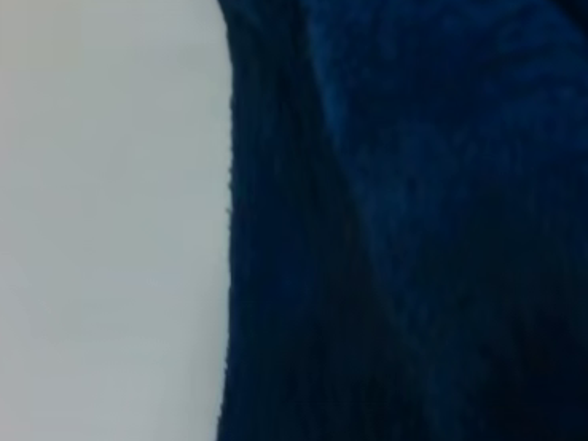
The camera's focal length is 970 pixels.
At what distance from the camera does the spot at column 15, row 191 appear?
about 0.138 meters
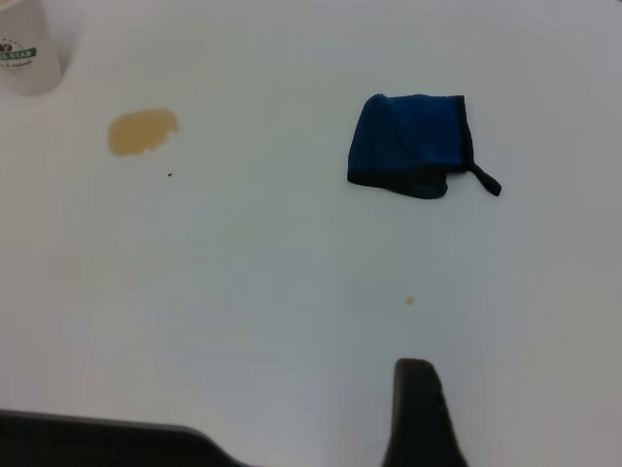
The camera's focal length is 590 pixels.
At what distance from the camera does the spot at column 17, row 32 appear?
about 0.580 meters
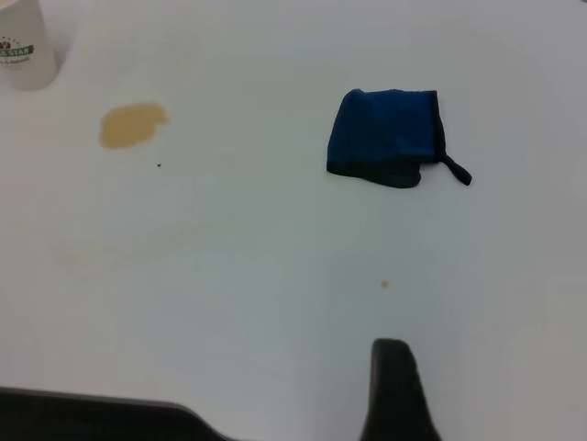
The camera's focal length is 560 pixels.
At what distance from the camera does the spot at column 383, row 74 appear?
about 0.668 meters
